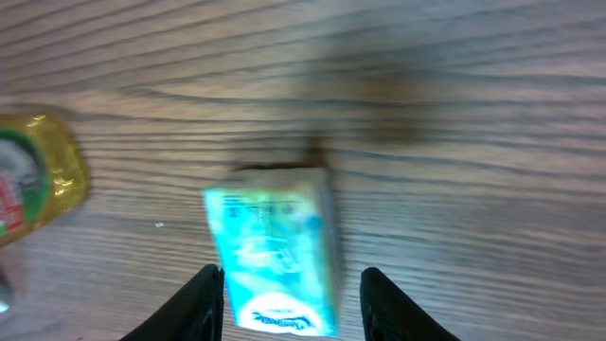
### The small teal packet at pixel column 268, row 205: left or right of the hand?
To center on the small teal packet at pixel column 268, row 205, the arm must translate left.

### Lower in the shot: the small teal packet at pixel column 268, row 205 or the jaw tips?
In the shot, the jaw tips appear lower than the small teal packet at pixel column 268, row 205.

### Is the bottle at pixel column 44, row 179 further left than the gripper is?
Yes

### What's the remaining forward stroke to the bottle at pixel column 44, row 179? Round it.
The gripper's remaining advance to be level with the bottle at pixel column 44, row 179 is 0.07 m.

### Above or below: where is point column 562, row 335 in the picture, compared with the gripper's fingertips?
Point column 562, row 335 appears below the gripper's fingertips in the picture.

